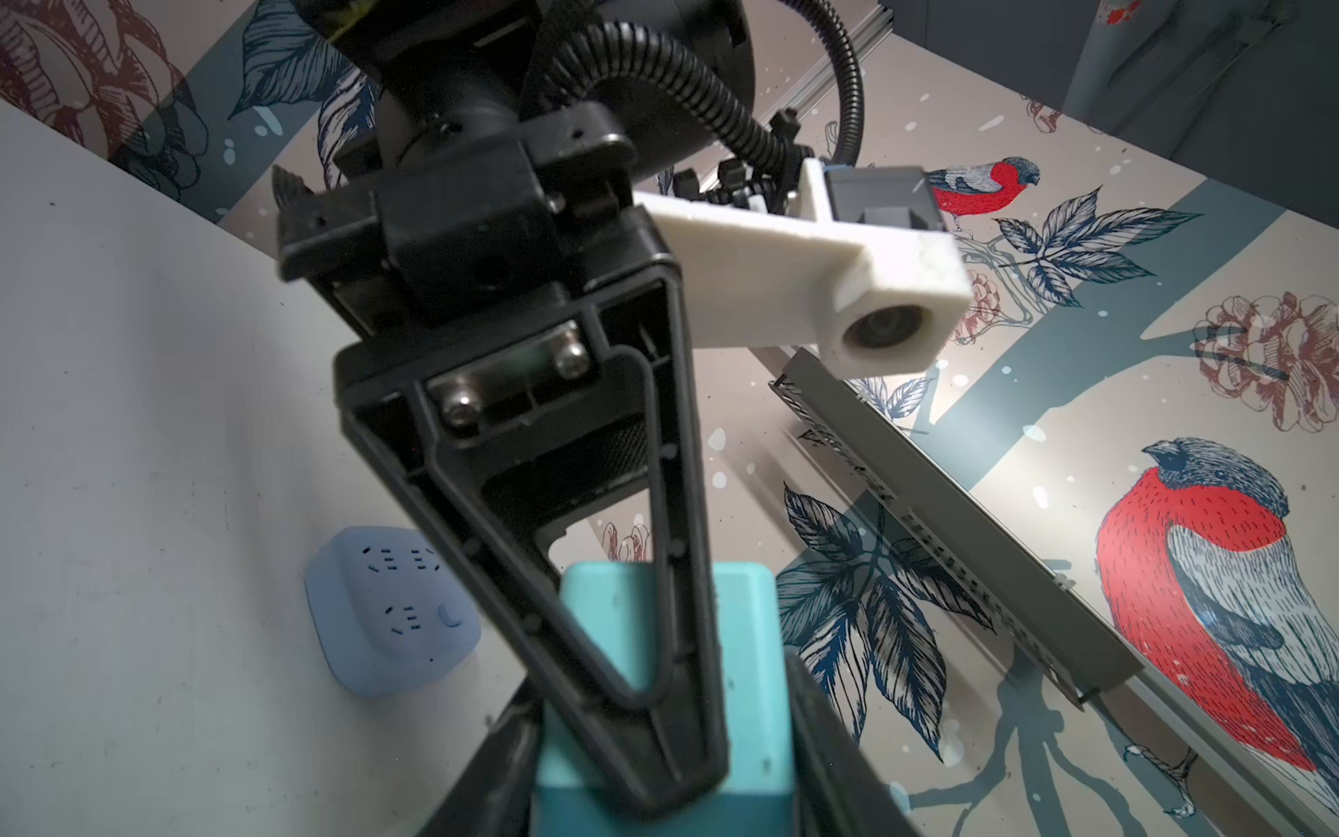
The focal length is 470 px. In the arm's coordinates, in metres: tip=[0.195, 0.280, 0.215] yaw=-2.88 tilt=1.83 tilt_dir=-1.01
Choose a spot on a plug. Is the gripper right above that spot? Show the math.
Plug: at (747, 653)
Where the gripper would land: below the image
Error right in the image ~ -0.001 m
Error up in the image ~ -0.015 m (as if seen from straight overhead; perspective puts the point's pixel above the landing spot)
Image right, in the arm's axes = (cos(yaw), sin(yaw)) = (cos(-2.88), sin(-2.88)) = (-0.966, -0.259)
Image up, in the arm's axes = (-sin(yaw), cos(yaw)) = (0.259, -0.966)
Move = error right * image right + error up * image up = -0.001 * (-0.966, -0.259) + (-0.015) * (0.259, -0.966) = (-0.003, 0.015) m
New position = tip + move = (0.195, 0.280) + (-0.003, 0.015) = (0.192, 0.295) m
Distance to move = sqrt((-0.003)**2 + 0.015**2) = 0.015 m
Lined up (within 0.02 m)? 0.015 < 0.02, so yes
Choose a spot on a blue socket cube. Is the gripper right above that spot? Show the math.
Blue socket cube: at (391, 609)
Where the gripper would land: below the image
Error right in the image ~ -0.051 m
Error up in the image ~ 0.193 m
Image right, in the arm's axes = (cos(yaw), sin(yaw)) = (cos(-2.88), sin(-2.88)) = (-0.966, -0.259)
Image up, in the arm's axes = (-sin(yaw), cos(yaw)) = (0.259, -0.966)
Move = error right * image right + error up * image up = -0.051 * (-0.966, -0.259) + 0.193 * (0.259, -0.966) = (0.099, -0.173) m
New position = tip + move = (0.195, 0.280) + (0.099, -0.173) = (0.294, 0.107) m
Distance to move = sqrt(0.099**2 + (-0.173)**2) = 0.199 m
Lined up (within 0.02 m)? 0.199 >= 0.02, so no
